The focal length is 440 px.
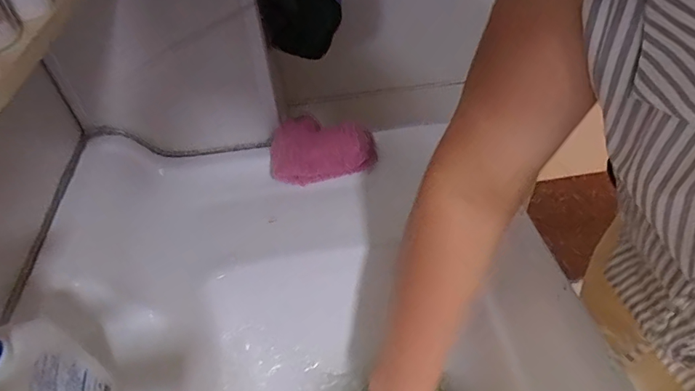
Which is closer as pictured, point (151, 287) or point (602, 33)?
point (602, 33)

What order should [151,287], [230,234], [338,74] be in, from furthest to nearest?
[338,74] > [230,234] > [151,287]

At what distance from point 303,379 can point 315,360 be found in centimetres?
2.2

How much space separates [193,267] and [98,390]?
149mm

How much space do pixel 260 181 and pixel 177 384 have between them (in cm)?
24.5

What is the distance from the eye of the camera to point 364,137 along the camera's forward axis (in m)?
0.554

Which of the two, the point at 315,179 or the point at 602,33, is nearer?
the point at 602,33

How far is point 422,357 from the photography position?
1.275ft

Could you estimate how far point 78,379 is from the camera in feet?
1.044

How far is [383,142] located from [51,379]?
42.1 centimetres

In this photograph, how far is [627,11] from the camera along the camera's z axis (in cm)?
20.8

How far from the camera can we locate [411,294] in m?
0.385

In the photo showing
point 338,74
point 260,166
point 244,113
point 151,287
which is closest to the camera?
point 151,287

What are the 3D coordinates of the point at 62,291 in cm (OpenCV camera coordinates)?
(-24.5, 8.3, 37.7)

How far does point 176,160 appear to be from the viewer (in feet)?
1.738

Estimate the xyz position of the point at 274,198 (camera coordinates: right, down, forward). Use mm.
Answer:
(-89, 4, 536)

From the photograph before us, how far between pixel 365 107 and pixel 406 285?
53.7 cm

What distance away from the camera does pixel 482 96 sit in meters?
0.314

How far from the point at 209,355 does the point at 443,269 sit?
261 millimetres

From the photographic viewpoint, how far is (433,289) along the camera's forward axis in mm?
381

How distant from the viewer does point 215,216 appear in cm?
51.0

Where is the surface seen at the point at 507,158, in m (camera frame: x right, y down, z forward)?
(0.116, -0.027, 0.317)

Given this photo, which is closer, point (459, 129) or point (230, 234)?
point (459, 129)
